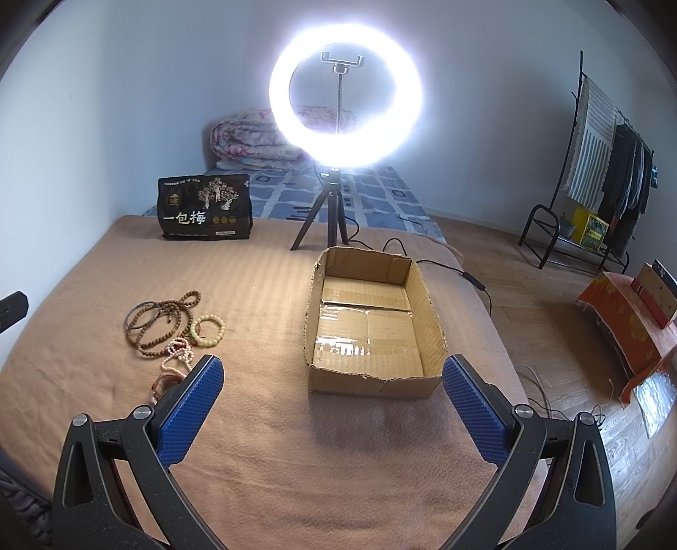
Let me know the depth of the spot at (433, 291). It's 19.7 in away.
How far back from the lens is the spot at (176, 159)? Estimated at 33.3 in.
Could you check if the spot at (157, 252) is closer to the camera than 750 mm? Yep.
